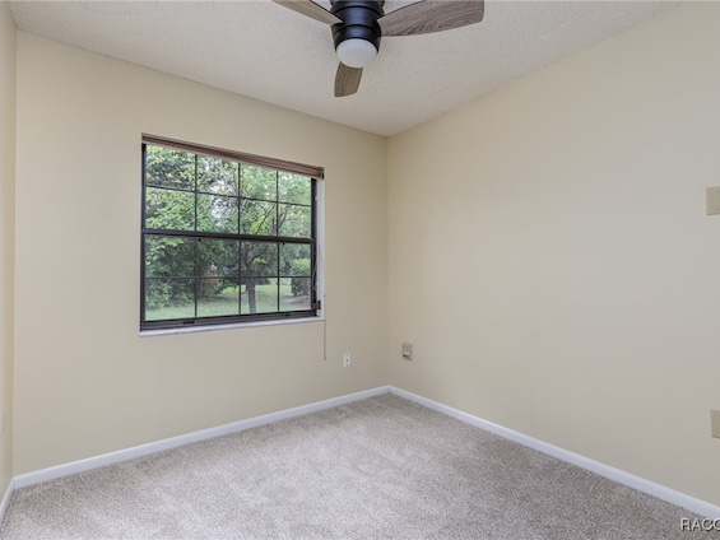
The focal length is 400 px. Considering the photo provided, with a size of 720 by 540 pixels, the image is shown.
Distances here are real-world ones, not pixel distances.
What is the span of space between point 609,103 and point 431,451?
2272 mm

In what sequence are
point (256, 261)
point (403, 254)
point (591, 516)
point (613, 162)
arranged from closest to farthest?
point (591, 516), point (613, 162), point (256, 261), point (403, 254)

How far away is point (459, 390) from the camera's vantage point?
3.04m

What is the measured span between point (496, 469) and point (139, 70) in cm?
317

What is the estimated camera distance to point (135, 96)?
96.6 inches

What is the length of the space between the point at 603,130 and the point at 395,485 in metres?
2.24

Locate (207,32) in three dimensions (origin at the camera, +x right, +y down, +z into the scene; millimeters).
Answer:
(-801, -1246, 2111)

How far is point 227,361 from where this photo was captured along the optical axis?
2802 mm

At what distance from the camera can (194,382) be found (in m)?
2.67

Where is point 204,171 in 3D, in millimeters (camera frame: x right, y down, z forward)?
(-1068, -678, 2768)

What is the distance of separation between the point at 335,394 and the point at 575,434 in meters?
1.80

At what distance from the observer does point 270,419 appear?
2.98m

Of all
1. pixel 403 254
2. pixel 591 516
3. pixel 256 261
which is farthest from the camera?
pixel 403 254

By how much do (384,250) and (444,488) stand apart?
2089mm

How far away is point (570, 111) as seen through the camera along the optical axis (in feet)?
7.69

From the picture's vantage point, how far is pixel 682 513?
1838 millimetres

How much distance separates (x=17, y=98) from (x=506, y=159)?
9.32 feet

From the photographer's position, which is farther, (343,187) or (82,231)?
(343,187)

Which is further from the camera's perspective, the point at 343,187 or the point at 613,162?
the point at 343,187

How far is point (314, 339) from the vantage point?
323 cm

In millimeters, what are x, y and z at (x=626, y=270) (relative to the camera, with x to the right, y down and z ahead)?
(1418, 4, 2102)

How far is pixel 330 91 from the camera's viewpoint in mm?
2758

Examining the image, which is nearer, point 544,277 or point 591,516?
point 591,516
